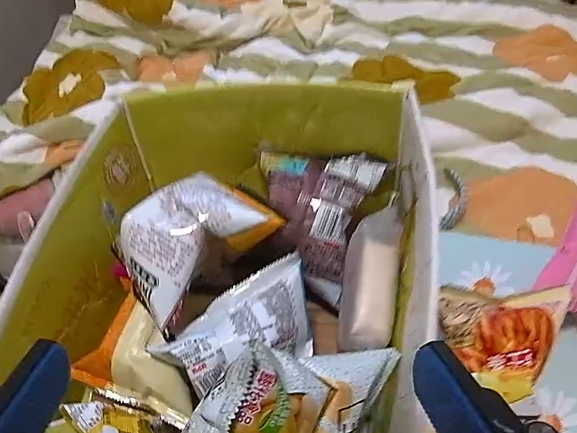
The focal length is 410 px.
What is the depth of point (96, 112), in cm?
80.2
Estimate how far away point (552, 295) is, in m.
0.21
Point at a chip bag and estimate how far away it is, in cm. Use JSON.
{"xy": [163, 233], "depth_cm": 24.7}
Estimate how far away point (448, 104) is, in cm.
62.4
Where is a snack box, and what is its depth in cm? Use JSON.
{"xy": [63, 293], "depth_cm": 28.0}
